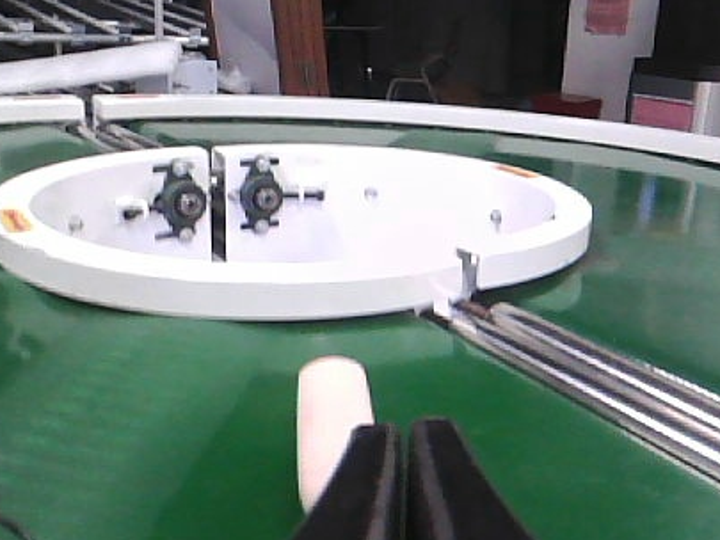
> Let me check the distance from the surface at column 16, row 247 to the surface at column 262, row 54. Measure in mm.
around 1594mm
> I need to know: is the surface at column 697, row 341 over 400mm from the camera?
yes
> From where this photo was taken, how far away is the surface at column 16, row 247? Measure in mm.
around 759mm
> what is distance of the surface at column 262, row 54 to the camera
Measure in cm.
around 226.1cm
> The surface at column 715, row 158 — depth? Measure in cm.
around 145.6cm
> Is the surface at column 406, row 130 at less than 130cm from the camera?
no
